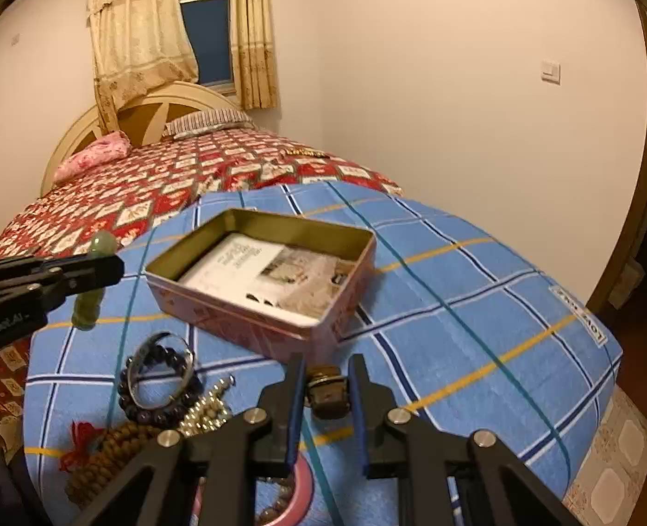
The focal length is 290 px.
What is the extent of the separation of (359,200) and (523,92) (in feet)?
3.466

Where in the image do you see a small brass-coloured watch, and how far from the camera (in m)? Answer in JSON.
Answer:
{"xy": [327, 389], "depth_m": 0.113}

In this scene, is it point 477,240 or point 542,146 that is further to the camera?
point 542,146

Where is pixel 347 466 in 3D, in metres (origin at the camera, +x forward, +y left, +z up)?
(0.139, -0.015, -0.122)

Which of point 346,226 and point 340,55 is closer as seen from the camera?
point 346,226

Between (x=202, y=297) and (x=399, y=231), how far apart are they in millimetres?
258

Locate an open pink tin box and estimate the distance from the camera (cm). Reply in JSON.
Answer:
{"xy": [258, 320], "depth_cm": 19.7}

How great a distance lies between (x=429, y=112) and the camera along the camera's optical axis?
1319mm

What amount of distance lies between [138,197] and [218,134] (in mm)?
1212

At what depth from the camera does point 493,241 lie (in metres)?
0.340

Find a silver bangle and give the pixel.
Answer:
(161,377)

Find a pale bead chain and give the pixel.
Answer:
(206, 410)

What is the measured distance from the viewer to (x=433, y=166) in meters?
1.435

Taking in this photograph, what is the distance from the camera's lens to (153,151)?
4.707ft

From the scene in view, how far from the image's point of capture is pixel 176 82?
66.69 inches

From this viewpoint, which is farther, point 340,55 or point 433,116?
point 340,55

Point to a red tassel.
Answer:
(83,438)

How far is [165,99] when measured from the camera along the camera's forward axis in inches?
67.39

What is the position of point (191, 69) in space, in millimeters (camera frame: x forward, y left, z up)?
(1729, 1056, 1603)

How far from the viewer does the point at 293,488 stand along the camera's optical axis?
12.3 cm

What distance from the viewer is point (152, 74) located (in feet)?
5.053

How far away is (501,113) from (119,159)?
2200 millimetres
